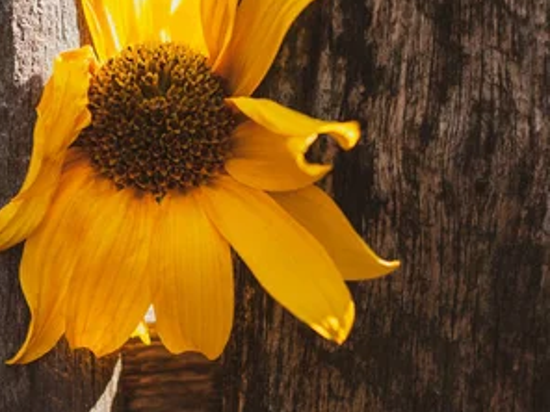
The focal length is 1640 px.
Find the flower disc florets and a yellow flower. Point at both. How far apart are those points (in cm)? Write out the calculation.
Flower disc florets: at (158, 119), depth ≈ 35.7 cm
Yellow flower: at (173, 147), depth ≈ 35.6 cm
Difference in the image plane ≈ 0.7 cm
Depth difference = 35.7 - 35.6 = 0.1 cm
Distance = sqrt(difference in the image plane^2 + depth difference^2) = sqrt(0.7^2 + 0.1^2) = 0.7 cm
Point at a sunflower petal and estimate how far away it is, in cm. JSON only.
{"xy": [41, 164], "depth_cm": 34.1}
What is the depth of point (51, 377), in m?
0.373
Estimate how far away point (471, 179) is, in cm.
36.1
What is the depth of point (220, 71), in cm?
36.1
